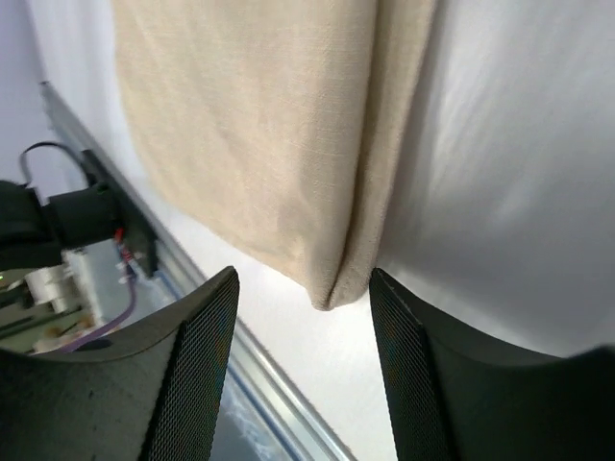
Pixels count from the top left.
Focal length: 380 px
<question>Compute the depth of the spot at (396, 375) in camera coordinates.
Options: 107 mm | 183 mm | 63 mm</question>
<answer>107 mm</answer>
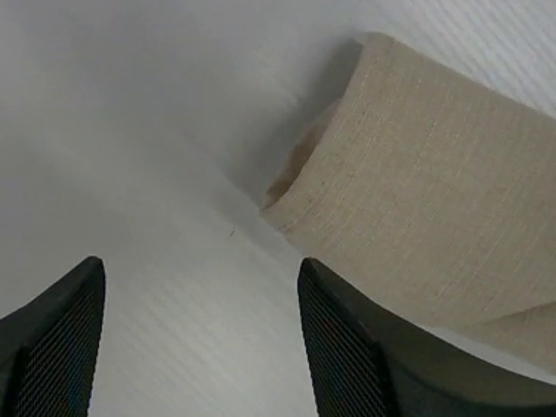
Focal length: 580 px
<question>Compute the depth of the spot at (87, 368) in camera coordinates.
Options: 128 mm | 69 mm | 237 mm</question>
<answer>128 mm</answer>
